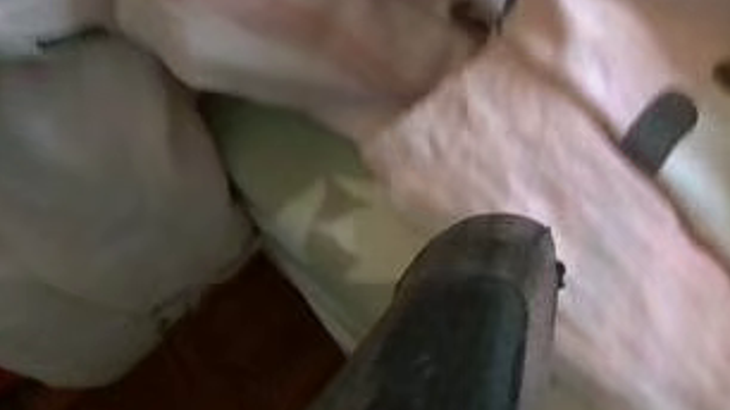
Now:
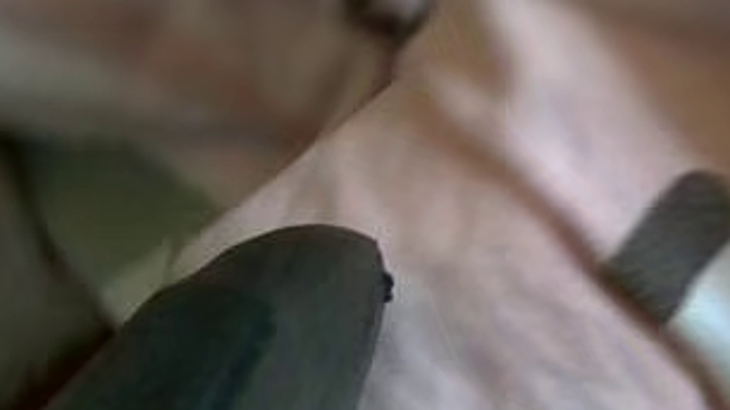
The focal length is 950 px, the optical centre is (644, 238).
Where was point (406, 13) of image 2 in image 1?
[492, 14]
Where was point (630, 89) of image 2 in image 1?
[633, 43]
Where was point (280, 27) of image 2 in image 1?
[411, 26]
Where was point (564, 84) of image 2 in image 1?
[595, 41]
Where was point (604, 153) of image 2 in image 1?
[619, 78]
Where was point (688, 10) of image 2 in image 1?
out of view
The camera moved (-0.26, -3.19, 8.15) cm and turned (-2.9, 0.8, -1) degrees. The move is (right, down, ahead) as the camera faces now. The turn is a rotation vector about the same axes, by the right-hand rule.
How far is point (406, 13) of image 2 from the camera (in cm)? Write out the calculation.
Match in image 1: (492, 14)
Lens distortion: small
Without the rotation = (492, 14) rotated by (2.9, -0.8, 1) degrees = (481, -41)
Disparity in x = 481 - 406 = 75 px
Pixels from centre = 481 - 644 = -163 px
Depth = (focal length * move right - pixels from centre * move ahead) / disparity = (950 * (-0.26) - (-163) * 8.15) / 75 = (-247 - (-1328.45)) / 75 = 1081.45 / 75 = 14.4 cm
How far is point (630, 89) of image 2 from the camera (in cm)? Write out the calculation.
Match in image 1: (633, 43)
Lens distortion: small
Without the rotation = (633, 43) rotated by (2.9, -0.8, 1) degrees = (623, -8)
Disparity in y = -8 - 89 = -97 px
Pixels from centre = -8 - 238 = -246 px
Depth = (focal length * move down - pixels from centre * move ahead) / disparity = (950 * (-3.19) - (-246) * 8.15) / (-97) = (-3030.5 - (-2004.9)) / (-97) = -1025.6 / (-97) = 10.6 cm
